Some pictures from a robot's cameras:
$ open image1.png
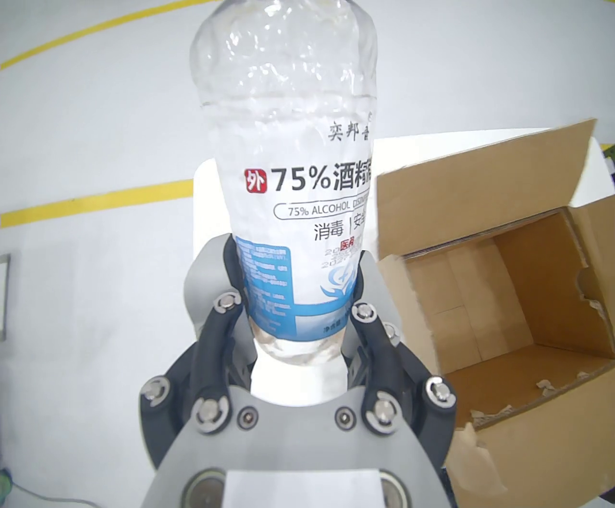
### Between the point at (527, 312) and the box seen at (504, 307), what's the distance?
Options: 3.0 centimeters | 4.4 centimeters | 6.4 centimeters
4.4 centimeters

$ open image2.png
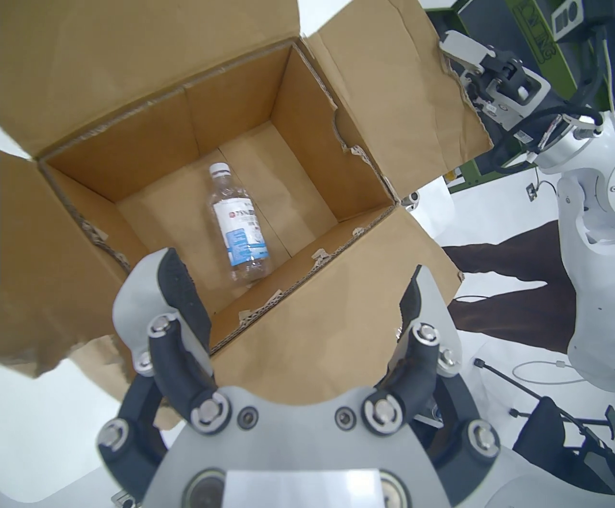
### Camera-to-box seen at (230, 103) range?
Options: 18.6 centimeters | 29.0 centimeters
29.0 centimeters

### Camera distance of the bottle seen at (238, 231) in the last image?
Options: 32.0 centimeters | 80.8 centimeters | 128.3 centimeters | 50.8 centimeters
32.0 centimeters

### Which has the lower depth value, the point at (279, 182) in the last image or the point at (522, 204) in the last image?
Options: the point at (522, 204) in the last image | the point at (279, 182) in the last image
the point at (279, 182) in the last image

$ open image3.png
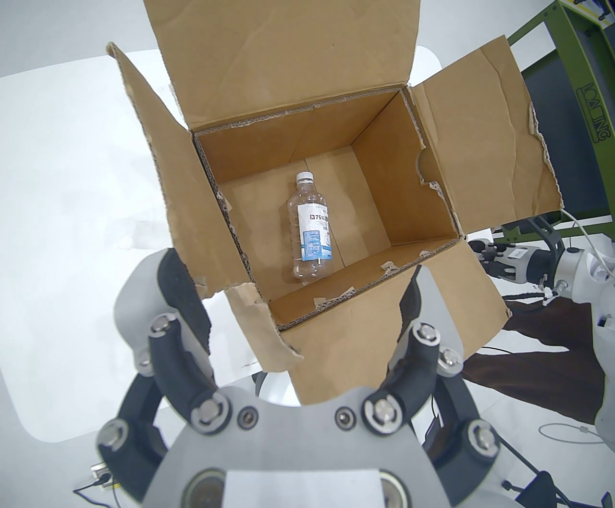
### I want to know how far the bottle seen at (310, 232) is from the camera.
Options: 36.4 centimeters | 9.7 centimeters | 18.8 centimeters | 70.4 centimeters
36.4 centimeters

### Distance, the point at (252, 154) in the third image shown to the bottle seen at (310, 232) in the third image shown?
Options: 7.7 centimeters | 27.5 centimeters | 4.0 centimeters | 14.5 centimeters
14.5 centimeters

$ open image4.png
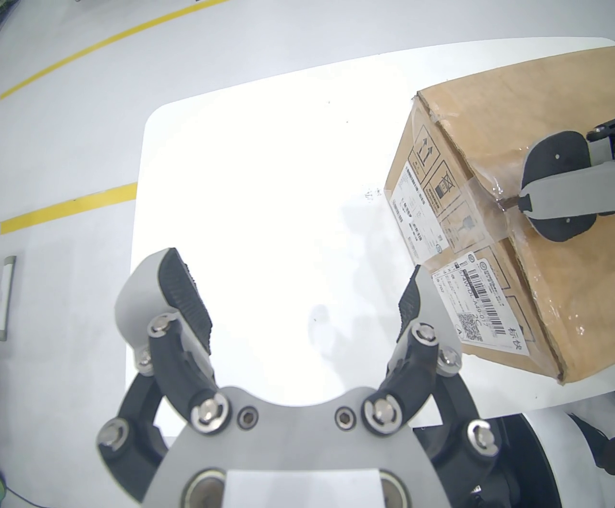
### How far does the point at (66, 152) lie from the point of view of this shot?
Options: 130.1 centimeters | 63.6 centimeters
130.1 centimeters

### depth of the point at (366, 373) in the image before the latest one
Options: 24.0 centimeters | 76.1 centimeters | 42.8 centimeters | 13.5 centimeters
24.0 centimeters

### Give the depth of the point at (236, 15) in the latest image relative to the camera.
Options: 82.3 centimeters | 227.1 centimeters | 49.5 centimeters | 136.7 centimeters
136.7 centimeters

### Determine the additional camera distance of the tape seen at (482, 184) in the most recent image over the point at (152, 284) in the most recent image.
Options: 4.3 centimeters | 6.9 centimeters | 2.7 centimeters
6.9 centimeters

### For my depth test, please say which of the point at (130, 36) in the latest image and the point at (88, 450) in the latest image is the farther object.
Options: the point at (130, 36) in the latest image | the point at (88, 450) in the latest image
the point at (130, 36) in the latest image

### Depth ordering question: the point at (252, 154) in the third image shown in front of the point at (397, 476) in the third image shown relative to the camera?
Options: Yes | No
No

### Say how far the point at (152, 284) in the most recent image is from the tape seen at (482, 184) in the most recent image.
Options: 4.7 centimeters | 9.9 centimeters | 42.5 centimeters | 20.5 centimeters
20.5 centimeters

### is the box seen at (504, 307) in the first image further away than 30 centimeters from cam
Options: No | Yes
Yes

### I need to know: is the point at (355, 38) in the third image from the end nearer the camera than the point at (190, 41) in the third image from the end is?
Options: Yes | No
No

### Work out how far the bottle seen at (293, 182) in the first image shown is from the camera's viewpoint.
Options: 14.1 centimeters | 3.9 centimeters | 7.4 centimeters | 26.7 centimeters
7.4 centimeters

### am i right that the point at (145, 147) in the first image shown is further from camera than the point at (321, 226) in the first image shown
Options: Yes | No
Yes

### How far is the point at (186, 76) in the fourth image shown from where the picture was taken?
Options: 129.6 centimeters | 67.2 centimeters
129.6 centimeters

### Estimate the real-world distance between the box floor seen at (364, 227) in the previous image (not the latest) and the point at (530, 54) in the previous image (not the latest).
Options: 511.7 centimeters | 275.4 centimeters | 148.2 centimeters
275.4 centimeters

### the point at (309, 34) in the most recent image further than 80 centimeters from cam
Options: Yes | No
Yes

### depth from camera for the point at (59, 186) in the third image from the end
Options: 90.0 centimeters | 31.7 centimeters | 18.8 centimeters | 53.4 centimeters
18.8 centimeters

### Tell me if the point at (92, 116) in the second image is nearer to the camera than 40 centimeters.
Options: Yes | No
Yes

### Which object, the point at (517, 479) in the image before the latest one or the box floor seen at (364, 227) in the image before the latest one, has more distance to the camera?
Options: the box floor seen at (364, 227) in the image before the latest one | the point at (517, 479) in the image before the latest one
the point at (517, 479) in the image before the latest one

